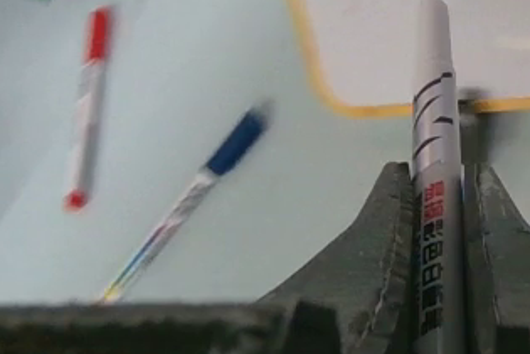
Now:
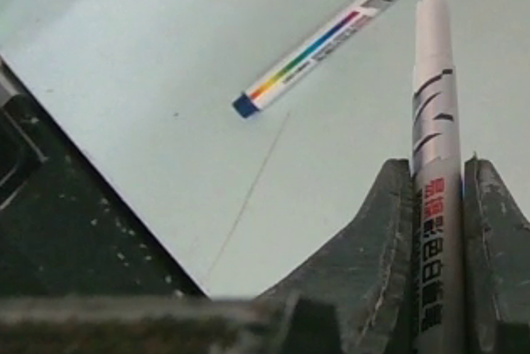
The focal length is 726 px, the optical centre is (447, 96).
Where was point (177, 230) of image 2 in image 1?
out of view
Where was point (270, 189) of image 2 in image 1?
out of view
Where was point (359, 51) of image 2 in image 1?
[170, 255]
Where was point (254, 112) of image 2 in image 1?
hidden
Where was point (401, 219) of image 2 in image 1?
on the gripper
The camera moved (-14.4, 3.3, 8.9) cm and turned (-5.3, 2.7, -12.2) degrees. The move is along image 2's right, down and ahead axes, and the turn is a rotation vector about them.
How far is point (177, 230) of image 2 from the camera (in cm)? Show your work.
In image 1: out of view, so can't triangulate
Depth by eye ≈ 28.8 cm
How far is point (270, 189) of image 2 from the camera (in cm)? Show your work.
In image 1: out of view, so can't triangulate
Depth by eye ≈ 28.6 cm
